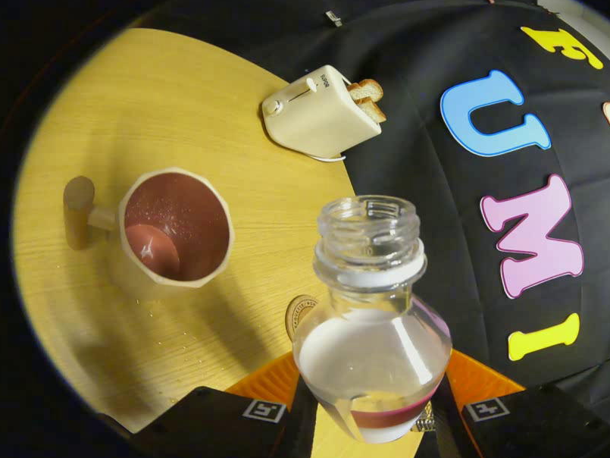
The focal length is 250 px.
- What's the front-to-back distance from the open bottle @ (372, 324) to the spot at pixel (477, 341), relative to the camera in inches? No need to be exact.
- 20 inches
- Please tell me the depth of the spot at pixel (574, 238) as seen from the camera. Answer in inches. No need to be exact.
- 16 inches
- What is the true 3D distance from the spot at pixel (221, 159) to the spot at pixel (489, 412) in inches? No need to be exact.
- 16 inches
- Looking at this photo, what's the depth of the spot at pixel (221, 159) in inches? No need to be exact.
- 14 inches
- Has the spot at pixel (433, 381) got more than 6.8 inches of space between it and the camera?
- nope
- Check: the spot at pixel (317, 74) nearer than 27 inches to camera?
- yep
